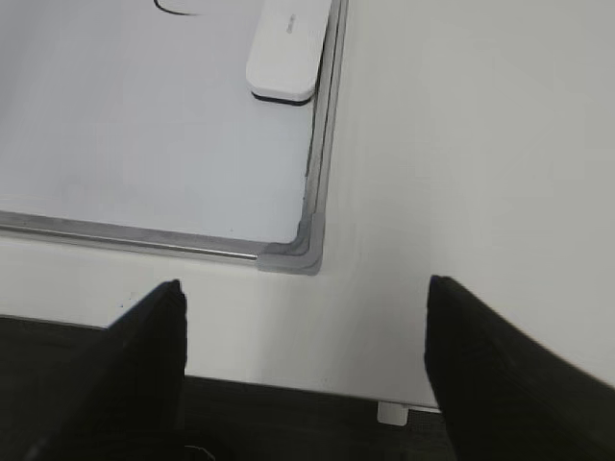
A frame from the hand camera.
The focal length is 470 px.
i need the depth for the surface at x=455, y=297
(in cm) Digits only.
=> 10.6
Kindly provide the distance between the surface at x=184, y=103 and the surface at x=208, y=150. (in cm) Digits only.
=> 5.4
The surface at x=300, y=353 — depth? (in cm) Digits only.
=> 32.7
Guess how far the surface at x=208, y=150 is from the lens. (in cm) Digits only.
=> 39.0
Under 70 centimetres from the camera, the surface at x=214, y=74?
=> yes
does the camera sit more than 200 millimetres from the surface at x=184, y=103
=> yes
